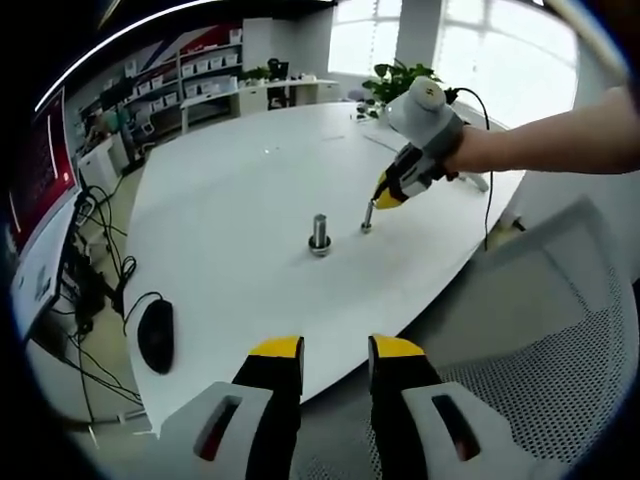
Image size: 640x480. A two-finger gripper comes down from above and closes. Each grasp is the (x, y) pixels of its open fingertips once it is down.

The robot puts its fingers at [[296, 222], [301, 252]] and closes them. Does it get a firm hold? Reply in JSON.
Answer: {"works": false, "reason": "misses"}

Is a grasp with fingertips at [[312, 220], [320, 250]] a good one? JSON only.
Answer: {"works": true}

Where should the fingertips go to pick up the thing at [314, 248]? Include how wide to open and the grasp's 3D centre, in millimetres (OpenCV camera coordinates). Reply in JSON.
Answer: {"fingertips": [[301, 235], [336, 235]], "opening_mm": 52, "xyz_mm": [-21, -12, 312]}

